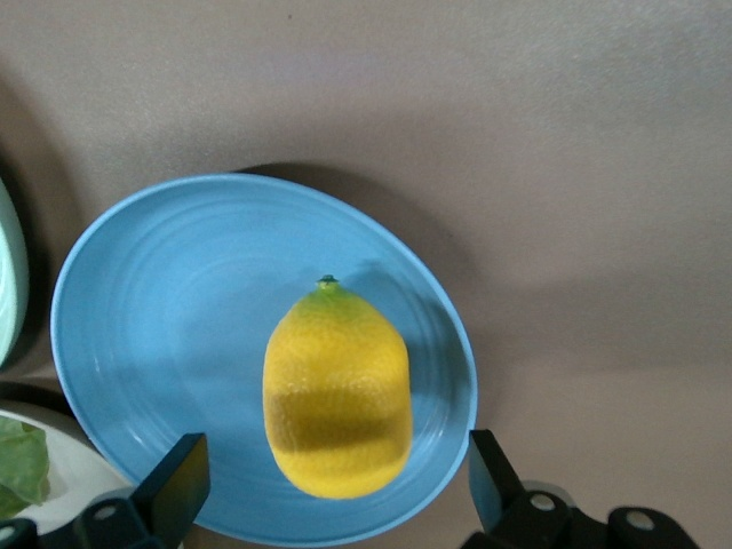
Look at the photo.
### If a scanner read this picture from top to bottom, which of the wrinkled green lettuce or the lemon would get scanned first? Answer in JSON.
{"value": "the lemon"}

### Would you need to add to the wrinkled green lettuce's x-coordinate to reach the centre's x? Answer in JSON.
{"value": "yes"}

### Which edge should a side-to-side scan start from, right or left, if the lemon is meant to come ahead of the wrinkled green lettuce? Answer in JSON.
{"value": "right"}

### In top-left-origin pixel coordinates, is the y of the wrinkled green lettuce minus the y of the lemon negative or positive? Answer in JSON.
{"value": "positive"}

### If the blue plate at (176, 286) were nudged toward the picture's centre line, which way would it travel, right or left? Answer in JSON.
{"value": "right"}

